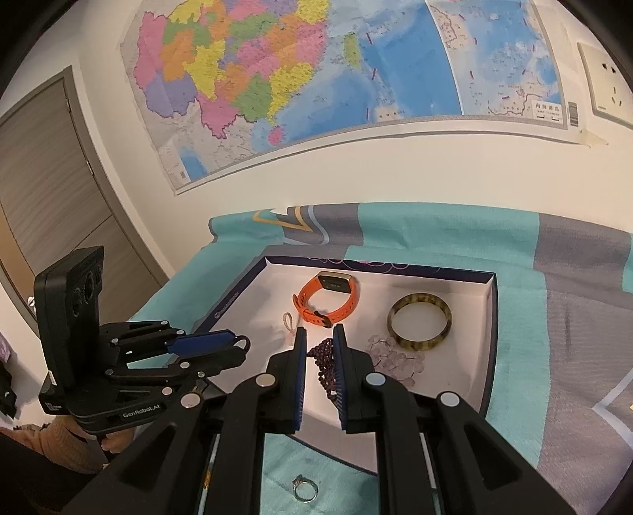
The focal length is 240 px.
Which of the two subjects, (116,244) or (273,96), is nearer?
(273,96)

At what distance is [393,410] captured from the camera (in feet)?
0.194

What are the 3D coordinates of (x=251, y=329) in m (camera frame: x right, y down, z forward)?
(-0.080, 0.066, 0.282)

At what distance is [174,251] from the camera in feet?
3.481

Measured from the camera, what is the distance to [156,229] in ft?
3.461

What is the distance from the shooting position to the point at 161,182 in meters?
0.673

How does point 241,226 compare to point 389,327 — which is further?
point 241,226

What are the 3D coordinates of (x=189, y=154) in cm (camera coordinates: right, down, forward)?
(-32.2, -29.9, 49.2)

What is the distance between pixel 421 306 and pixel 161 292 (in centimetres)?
51.2

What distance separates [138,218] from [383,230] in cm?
140.3

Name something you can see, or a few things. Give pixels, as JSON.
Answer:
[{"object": "silver ring", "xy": [305, 491]}, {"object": "purple bead bracelet", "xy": [325, 367]}]

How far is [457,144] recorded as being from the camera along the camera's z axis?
217mm

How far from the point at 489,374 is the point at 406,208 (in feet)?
0.770

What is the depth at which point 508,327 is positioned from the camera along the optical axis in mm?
166

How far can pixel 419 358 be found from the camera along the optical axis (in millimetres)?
184

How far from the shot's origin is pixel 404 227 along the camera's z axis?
1.018 ft

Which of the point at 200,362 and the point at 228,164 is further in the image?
the point at 228,164

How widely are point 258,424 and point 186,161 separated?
66.0cm
